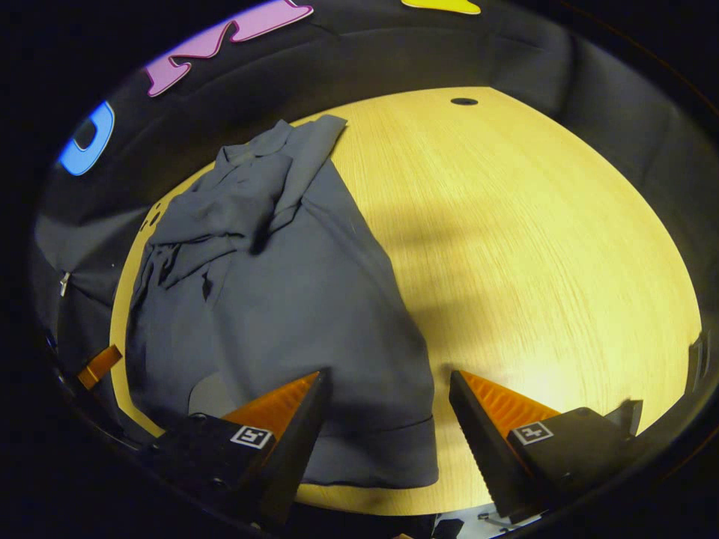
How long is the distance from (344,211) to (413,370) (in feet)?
0.554

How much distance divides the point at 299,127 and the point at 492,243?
0.431 m

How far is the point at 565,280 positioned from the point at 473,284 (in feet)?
0.253

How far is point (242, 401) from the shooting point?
15.3 centimetres

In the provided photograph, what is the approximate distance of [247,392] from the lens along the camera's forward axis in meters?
0.157

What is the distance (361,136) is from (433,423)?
39.6cm

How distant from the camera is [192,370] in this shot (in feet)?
0.625

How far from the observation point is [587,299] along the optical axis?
0.382 ft

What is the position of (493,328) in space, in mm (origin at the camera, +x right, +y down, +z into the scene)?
(89, 44, 137)

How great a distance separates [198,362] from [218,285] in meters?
0.099

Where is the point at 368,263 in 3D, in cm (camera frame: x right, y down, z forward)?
(0.7, -0.6, 18.9)

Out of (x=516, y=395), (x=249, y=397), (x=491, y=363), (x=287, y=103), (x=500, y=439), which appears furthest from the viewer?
(x=287, y=103)

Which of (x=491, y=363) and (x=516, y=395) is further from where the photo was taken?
(x=491, y=363)

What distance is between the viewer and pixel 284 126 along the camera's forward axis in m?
0.414

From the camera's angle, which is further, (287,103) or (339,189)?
(287,103)

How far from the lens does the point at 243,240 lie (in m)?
0.213

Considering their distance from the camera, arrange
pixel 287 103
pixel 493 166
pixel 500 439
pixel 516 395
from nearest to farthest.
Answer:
pixel 500 439 → pixel 516 395 → pixel 493 166 → pixel 287 103

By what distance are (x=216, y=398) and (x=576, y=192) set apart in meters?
0.430

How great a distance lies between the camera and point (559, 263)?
0.138 meters

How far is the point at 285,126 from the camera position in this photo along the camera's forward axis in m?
0.413

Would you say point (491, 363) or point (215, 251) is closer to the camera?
point (491, 363)

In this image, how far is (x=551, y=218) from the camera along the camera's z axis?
0.157m

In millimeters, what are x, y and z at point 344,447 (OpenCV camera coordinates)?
(-14, 135, 119)
